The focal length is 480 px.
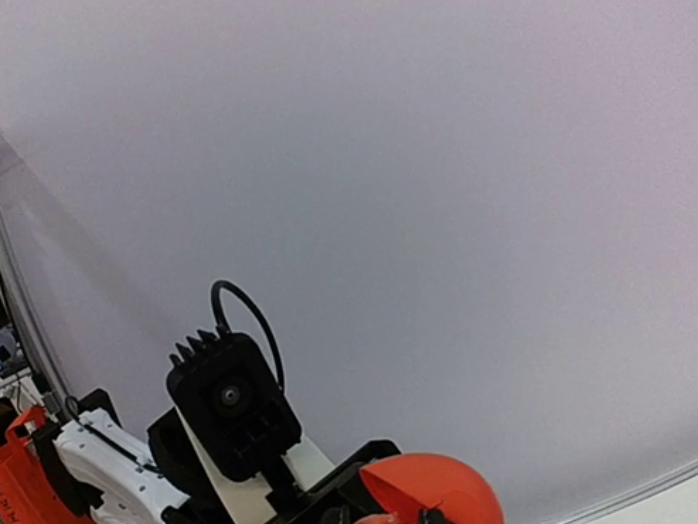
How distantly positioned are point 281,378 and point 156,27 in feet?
1.389

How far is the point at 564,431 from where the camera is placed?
0.564 metres

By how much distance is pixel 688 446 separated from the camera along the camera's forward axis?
56.2cm

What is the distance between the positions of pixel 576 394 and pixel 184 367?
539mm

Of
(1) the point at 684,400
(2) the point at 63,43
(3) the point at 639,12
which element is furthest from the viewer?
(1) the point at 684,400

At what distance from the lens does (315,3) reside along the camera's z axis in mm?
471

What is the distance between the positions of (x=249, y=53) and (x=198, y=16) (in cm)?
7.9

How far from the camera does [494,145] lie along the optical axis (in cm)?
49.4

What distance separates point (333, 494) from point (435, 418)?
42.6cm

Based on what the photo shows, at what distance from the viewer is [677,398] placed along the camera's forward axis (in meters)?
0.547

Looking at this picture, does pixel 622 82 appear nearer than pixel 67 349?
Yes

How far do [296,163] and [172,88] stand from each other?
171 mm

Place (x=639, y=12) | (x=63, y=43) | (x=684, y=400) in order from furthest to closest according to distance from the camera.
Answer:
(x=684, y=400) > (x=63, y=43) > (x=639, y=12)

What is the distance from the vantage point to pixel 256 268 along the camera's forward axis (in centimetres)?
53.9

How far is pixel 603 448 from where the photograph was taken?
56.8 centimetres

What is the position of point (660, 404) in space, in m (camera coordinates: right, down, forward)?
(0.428, 0.194, 0.550)

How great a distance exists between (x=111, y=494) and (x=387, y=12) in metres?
0.553

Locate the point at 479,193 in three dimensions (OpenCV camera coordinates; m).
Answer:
(0.140, -0.075, 0.507)

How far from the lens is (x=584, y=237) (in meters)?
0.510

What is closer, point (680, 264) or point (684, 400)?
point (680, 264)

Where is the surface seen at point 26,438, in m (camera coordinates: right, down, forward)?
(-0.514, 0.270, 0.612)

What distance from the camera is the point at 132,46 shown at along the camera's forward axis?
0.491 meters
